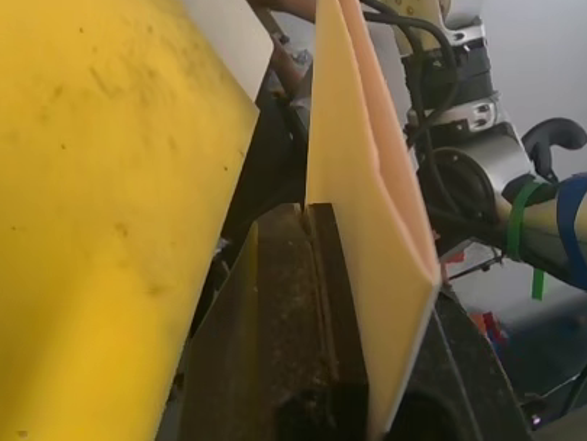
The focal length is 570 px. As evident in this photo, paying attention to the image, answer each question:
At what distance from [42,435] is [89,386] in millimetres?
25

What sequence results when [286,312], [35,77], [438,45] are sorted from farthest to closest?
[438,45], [35,77], [286,312]

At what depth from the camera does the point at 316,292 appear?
0.220 feet

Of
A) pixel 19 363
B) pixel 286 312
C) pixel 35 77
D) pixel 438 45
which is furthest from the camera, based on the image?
pixel 438 45

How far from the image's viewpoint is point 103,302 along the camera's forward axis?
0.692ft

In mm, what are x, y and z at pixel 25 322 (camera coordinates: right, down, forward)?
(-83, 31, 176)

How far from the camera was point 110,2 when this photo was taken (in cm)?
31.7

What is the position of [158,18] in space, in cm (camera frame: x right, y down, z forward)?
(-9.0, -13.6, 36.9)

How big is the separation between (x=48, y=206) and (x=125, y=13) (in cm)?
17.0

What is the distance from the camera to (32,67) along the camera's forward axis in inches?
9.08

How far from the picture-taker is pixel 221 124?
37.8cm

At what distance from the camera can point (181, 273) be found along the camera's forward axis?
26.5 centimetres

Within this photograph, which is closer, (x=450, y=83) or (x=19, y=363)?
(x=19, y=363)

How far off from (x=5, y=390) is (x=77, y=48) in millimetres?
170

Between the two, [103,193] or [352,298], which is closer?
[352,298]

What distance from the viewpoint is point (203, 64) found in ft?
1.31

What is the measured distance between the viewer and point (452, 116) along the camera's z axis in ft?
1.31

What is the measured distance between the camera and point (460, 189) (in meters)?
0.41

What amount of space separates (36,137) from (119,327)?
0.262ft

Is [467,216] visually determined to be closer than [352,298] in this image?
No

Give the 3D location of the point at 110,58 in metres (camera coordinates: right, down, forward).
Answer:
(-0.096, -0.085, 0.290)

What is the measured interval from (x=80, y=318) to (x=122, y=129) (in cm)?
10.7

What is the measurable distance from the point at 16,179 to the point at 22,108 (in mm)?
35
